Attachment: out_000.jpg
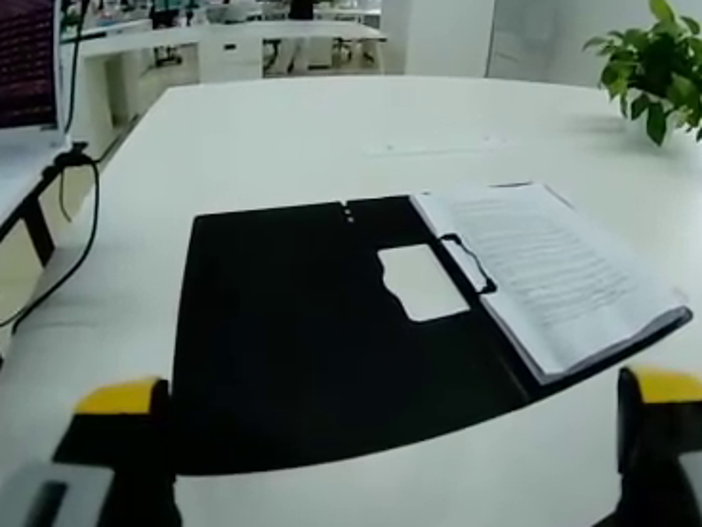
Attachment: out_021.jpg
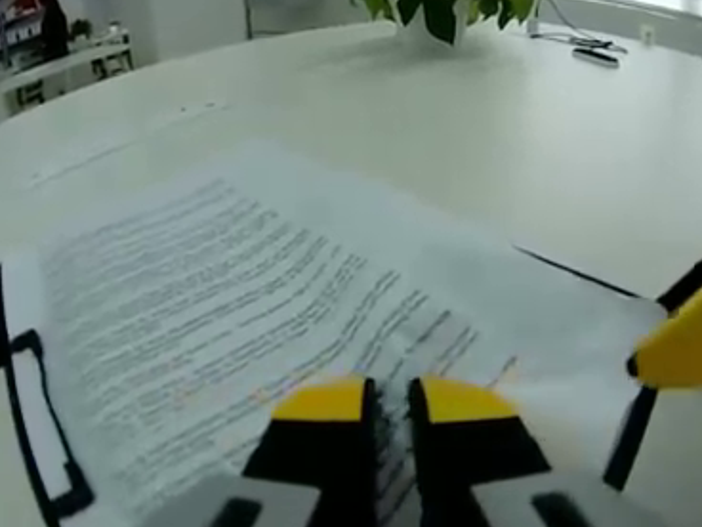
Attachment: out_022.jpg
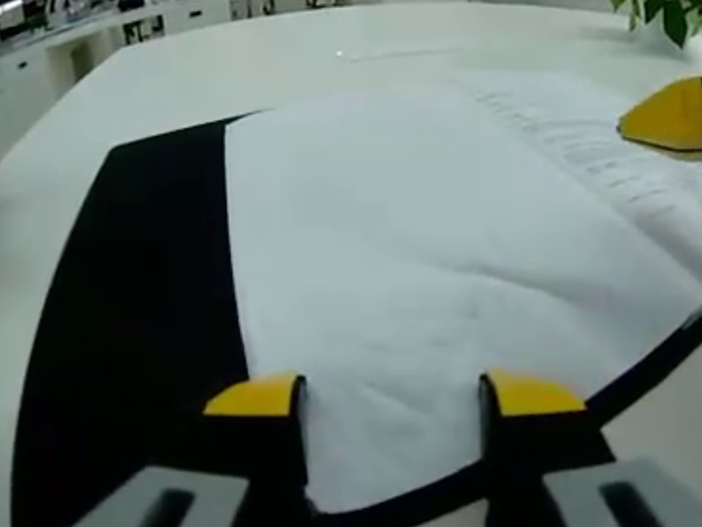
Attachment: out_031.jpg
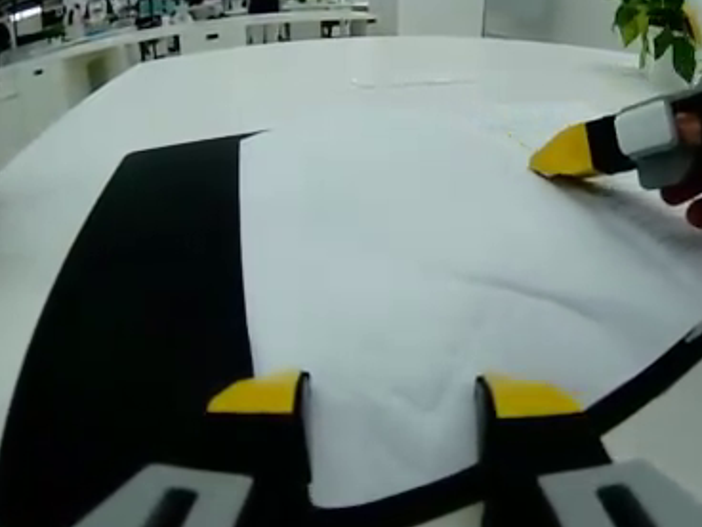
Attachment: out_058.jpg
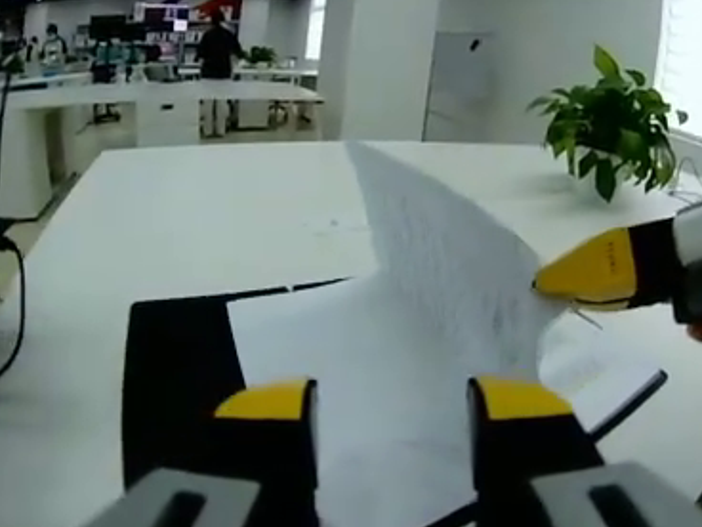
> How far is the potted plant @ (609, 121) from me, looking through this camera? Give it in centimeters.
75.4
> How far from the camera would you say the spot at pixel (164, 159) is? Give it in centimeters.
89.4
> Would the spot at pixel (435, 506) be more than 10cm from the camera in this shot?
Yes.
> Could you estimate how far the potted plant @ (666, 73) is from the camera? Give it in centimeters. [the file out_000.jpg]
62.0
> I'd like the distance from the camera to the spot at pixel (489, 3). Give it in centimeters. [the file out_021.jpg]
61.9
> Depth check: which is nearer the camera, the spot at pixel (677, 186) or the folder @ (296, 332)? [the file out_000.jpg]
folder @ (296, 332)
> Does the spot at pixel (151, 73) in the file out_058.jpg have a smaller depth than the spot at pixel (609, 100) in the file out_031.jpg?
No.
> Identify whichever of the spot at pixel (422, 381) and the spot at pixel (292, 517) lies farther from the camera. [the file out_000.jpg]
spot at pixel (422, 381)
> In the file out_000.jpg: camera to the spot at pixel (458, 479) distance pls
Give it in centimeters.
22.6
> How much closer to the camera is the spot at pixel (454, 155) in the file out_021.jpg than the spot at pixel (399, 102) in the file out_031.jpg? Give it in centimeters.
12.0
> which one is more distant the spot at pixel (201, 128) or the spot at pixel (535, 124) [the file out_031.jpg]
spot at pixel (201, 128)
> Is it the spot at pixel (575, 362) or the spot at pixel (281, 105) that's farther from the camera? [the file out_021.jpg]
spot at pixel (281, 105)
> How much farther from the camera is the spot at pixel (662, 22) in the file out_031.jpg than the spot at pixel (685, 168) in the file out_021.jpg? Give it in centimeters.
27.6
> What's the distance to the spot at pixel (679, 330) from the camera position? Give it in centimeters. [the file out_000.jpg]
30.2
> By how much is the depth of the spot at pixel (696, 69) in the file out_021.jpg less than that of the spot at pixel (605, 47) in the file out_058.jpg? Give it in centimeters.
134.9
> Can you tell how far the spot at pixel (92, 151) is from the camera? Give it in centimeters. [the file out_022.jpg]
30.1
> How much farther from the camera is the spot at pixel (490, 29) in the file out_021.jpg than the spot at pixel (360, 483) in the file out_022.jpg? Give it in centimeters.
89.7
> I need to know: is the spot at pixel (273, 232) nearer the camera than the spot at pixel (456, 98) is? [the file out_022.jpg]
Yes.
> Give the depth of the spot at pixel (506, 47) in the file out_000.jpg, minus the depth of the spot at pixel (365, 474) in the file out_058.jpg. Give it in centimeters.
297.0
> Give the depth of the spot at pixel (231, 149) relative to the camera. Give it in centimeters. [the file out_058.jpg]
100.2
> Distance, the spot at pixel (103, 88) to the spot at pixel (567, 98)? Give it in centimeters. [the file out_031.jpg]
78.5
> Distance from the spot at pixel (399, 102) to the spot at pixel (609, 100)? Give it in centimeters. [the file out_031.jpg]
31.4
